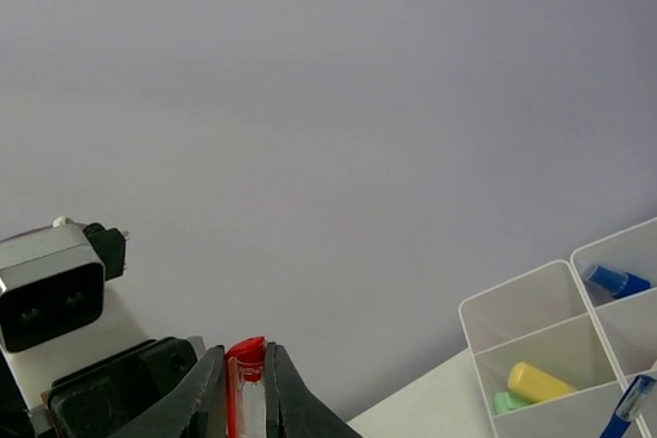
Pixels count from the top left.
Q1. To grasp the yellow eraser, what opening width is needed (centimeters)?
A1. 2.3cm

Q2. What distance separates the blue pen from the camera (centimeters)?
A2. 32.2cm

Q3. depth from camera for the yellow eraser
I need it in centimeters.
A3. 37.8cm

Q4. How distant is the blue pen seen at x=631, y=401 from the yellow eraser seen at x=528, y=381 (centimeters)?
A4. 6.8cm

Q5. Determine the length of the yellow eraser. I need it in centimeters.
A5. 4.0cm

